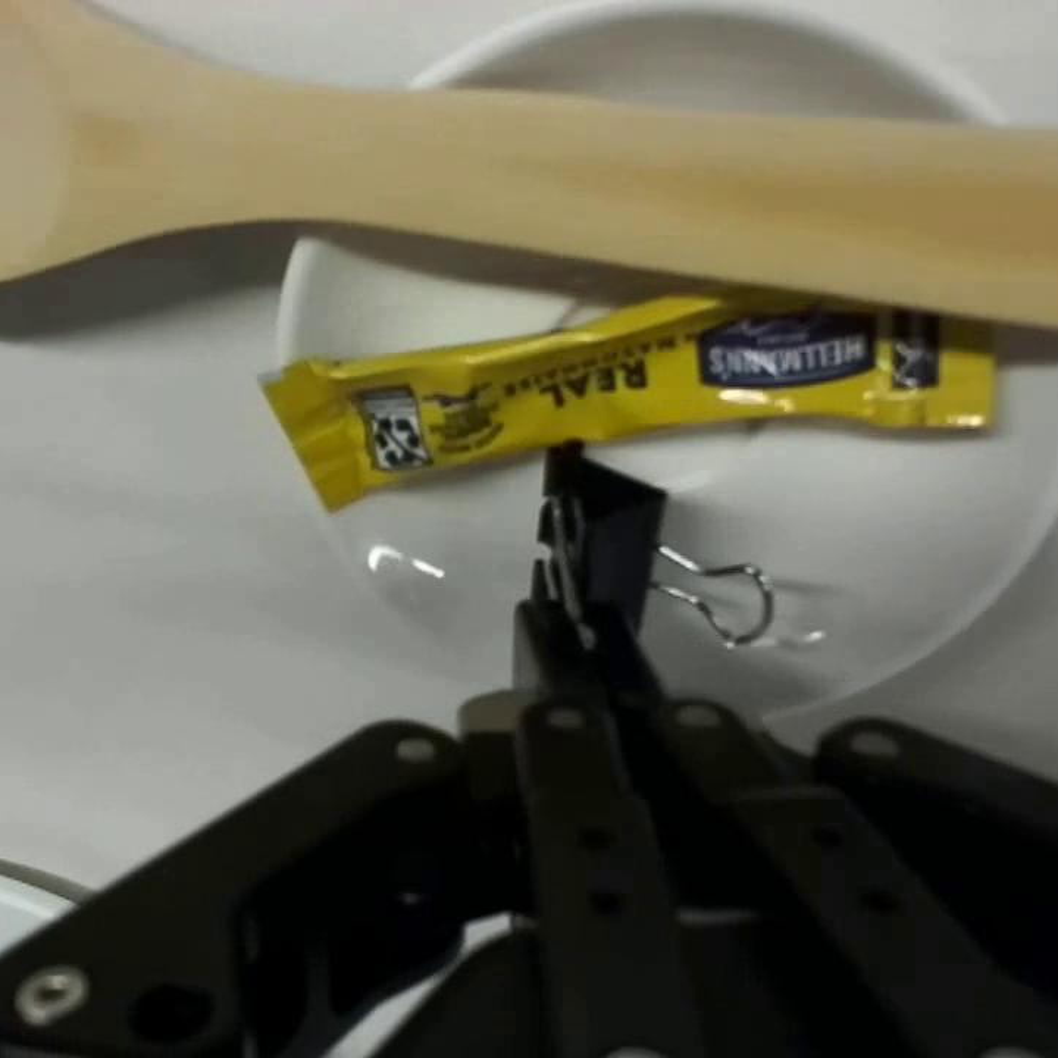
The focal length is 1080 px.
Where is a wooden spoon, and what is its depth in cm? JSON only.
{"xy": [463, 155], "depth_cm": 14.5}
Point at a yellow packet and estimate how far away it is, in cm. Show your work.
Position in the image: (639, 390)
Edge pixels: (285, 431), (988, 342)
Apparent size = √((988 - 285)² + (431 - 342)²) = 709 px
Physical size ≈ 10.4 cm
Depth = focal length × physical size / apparent size = 1080 × 10.4 / 709 = 15.8 cm
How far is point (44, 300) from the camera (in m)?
0.21
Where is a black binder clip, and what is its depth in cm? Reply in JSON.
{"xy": [622, 535], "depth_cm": 16.4}
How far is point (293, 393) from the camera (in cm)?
17.5
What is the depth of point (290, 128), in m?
0.15
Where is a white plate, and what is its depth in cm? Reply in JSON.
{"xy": [904, 535], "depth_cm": 17.0}
